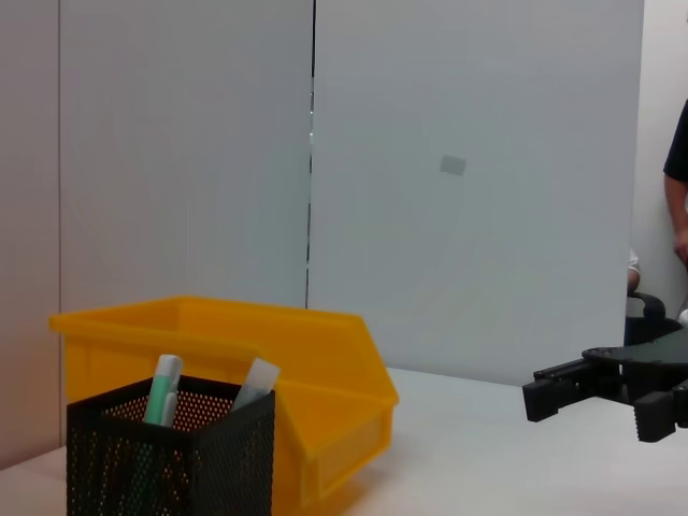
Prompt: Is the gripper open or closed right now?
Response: The gripper is open, with a gap between its two fingers.

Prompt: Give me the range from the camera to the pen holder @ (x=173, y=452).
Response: Roughly 27.8 centimetres from the viewpoint.

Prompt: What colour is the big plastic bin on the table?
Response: Yellow-orange

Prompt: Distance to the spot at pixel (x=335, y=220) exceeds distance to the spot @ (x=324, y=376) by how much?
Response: I'd say 37.1 centimetres.

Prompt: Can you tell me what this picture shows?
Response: A black mesh holder with a few pen-like items stands in front of a yellow-orange plastic bin on a white table, with black gripper fingers at the right, pale panels behind, and people partly visible at the right edge.

